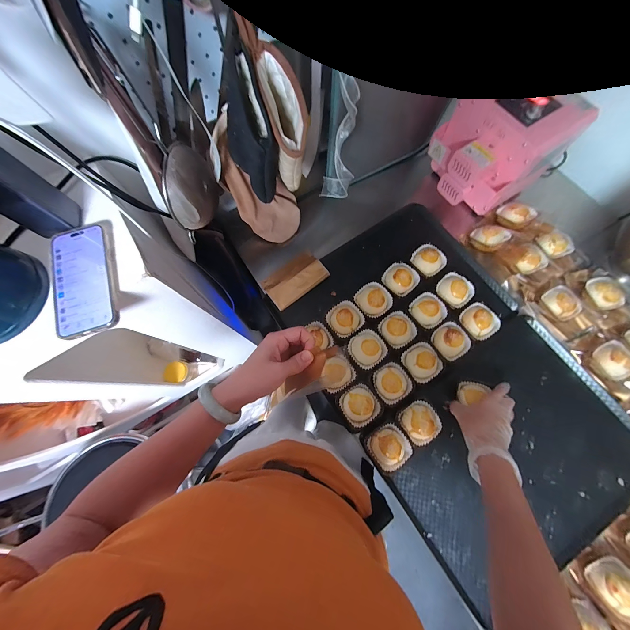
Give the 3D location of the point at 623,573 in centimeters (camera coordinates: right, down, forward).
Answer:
(48.7, 40.9, 42.2)

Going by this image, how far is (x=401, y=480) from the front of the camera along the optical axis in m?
0.497

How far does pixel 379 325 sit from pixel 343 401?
0.555 ft

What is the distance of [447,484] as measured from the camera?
0.493 m

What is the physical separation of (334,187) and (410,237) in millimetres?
216

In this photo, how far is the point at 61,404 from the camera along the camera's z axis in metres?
0.781

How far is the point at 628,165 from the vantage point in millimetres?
641

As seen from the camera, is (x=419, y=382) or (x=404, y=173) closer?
(x=419, y=382)

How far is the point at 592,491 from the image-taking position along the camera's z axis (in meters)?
0.480

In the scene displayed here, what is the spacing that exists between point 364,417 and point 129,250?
0.492m

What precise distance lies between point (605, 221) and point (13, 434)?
1.682 metres

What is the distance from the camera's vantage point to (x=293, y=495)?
10.60 inches

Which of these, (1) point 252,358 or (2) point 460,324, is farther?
(2) point 460,324

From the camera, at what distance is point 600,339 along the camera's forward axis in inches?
21.95

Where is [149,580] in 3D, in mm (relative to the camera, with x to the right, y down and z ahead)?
(-90, 144, 145)

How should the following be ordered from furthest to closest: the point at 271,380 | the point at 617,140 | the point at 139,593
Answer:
the point at 617,140 > the point at 271,380 > the point at 139,593

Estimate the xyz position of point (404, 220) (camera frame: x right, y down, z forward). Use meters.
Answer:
(0.219, -0.233, 0.655)

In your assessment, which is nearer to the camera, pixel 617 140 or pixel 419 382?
pixel 419 382

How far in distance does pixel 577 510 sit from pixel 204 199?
3.005 ft

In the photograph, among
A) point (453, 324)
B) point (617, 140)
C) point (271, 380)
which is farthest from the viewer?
point (617, 140)

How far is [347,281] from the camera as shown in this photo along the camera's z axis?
0.611m

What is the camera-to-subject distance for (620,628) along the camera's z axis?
40.1 centimetres

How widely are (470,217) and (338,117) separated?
425 millimetres
